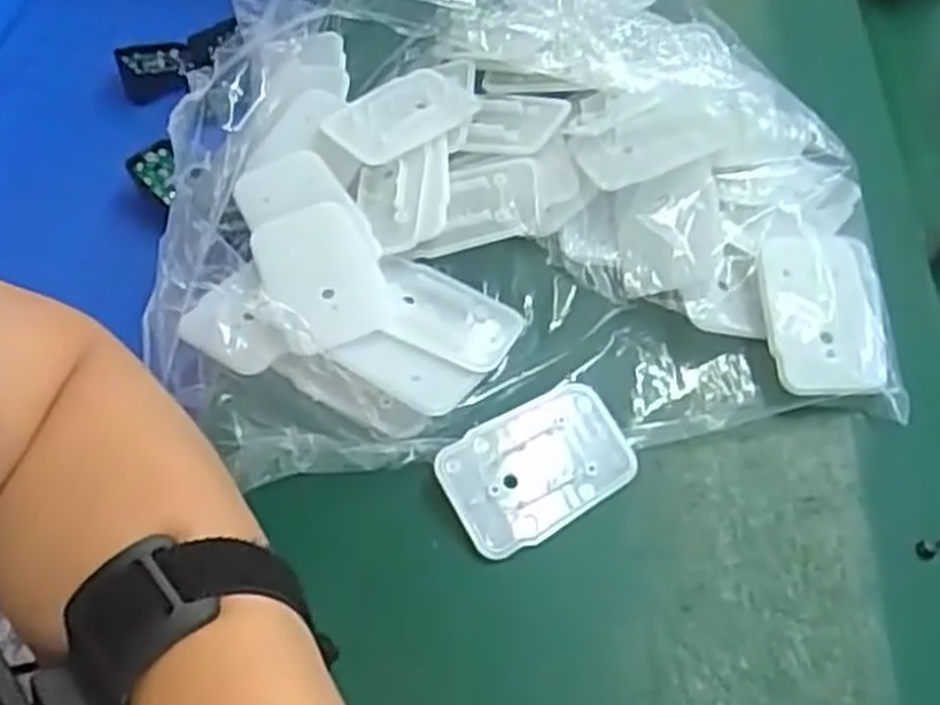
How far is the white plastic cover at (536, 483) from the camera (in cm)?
33.5
